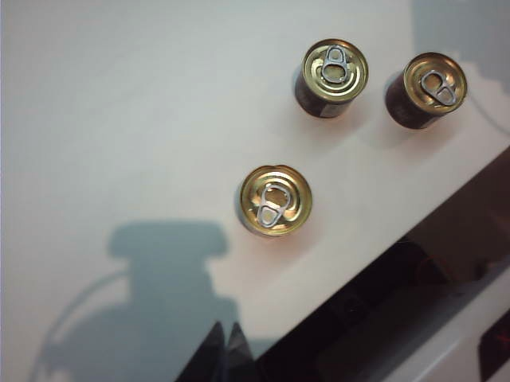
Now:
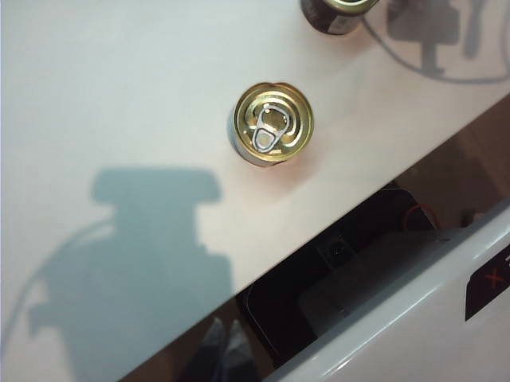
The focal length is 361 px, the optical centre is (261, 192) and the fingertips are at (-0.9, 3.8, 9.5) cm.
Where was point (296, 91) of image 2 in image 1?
[295, 171]
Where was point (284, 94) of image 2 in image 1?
[284, 174]
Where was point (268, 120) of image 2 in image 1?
[271, 198]
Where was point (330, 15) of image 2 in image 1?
[320, 104]
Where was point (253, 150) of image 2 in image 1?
[258, 225]
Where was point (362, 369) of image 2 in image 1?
out of view
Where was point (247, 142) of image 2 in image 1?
[252, 219]
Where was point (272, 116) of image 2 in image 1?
[274, 194]
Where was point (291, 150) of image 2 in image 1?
[293, 225]
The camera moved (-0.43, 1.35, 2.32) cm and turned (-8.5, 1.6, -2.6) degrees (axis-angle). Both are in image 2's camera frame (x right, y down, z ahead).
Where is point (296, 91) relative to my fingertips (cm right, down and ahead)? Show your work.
In image 1: (295, 171)
Lens distortion: small
With the camera's turn undone = (295, 171) rotated by (8.5, -1.6, 2.6) degrees = (288, 118)
Shift in y = 118 - 91 = 27 px
Pixels from centre = 118 - 192 = -74 px
Depth = (focal length * move down - pixels from centre * move ahead) / shift = (361 * 1.35 - (-74) * 2.32) / 27 = (487.35 - (-171.68)) / 27 = 659.03 / 27 = 24.4 cm
Right of the camera = (x - centre x) * depth / focal length = (296 - 261) * 24.4 / 361 = 2.4 cm
Down from the camera = (y - centre y) * depth / focal length = (91 - 192) * 24.4 / 361 = -6.8 cm
Offset = (right, down, depth) - fingertips = (2.4, -6.8, 24.4) - (-0.9, 3.8, 9.5) = (3.3, -10.6, 14.9) cm
Between the fingers? no
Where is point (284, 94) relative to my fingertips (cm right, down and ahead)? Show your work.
In image 1: (284, 174)
Lens distortion: small
With the camera's turn undone = (284, 174) rotated by (8.5, -1.6, 2.6) degrees = (276, 120)
Shift in y = 120 - 94 = 26 px
Pixels from centre = 120 - 192 = -72 px
Depth = (focal length * move down - pixels from centre * move ahead) / shift = (361 * 1.35 - (-72) * 2.32) / 26 = (487.35 - (-167.04)) / 26 = 654.39 / 26 = 25.2 cm
Right of the camera = (x - centre x) * depth / focal length = (284 - 261) * 25.2 / 361 = 1.6 cm
Down from the camera = (y - centre y) * depth / focal length = (94 - 192) * 25.2 / 361 = -6.8 cm
Offset = (right, down, depth) - fingertips = (1.6, -6.8, 25.2) - (-0.9, 3.8, 9.5) = (2.5, -10.6, 15.7) cm
Between the fingers? no
